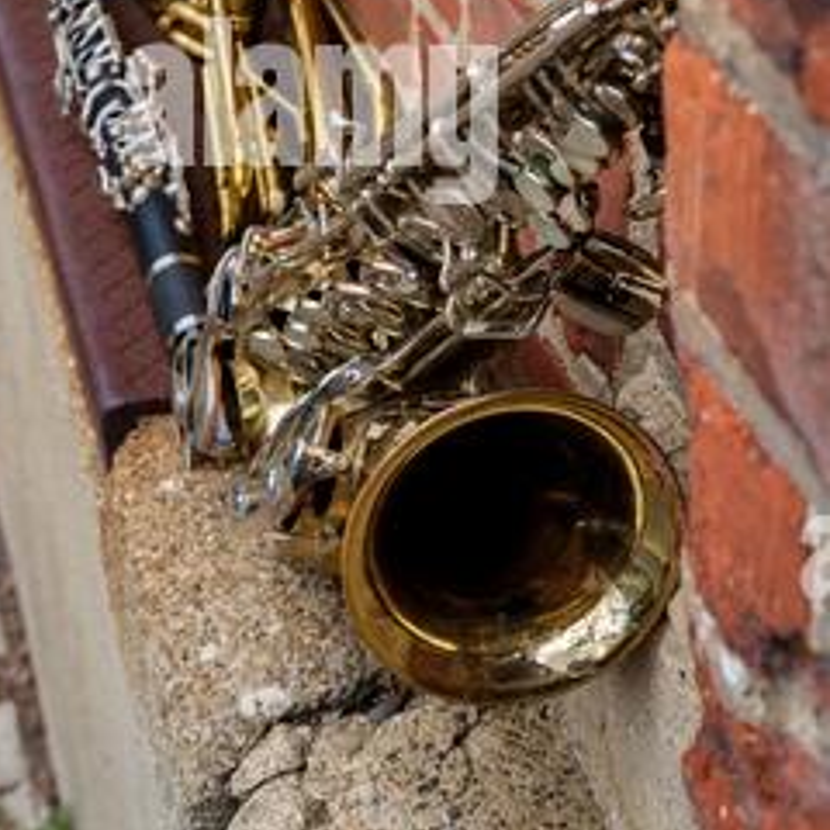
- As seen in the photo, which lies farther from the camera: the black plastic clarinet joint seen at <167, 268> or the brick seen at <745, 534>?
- Seen from the camera, of the black plastic clarinet joint seen at <167, 268> and the brick seen at <745, 534> the further one is the black plastic clarinet joint.
